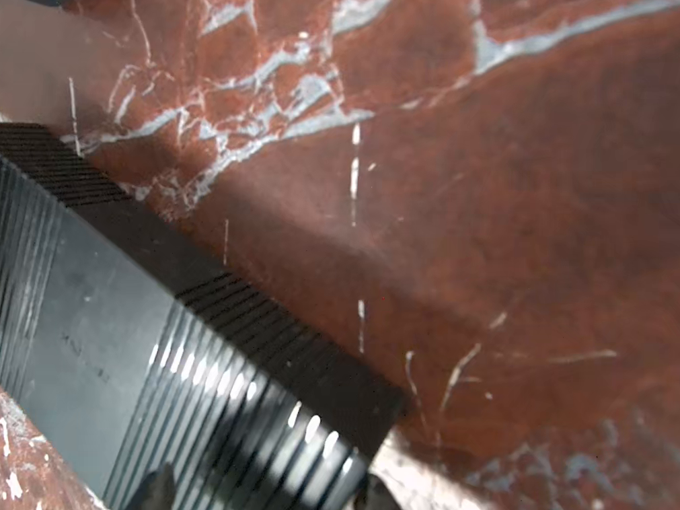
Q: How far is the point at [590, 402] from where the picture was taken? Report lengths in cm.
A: Around 9.8 cm.
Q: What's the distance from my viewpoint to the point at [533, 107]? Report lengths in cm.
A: It's roughly 9.3 cm from the lens.
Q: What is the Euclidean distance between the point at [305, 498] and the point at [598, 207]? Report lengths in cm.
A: roughly 7.5 cm
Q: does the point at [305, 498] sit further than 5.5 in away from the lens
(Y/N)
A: N
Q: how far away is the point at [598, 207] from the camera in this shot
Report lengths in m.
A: It's 0.092 m away.
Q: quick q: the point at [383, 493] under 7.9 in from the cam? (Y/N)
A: Y
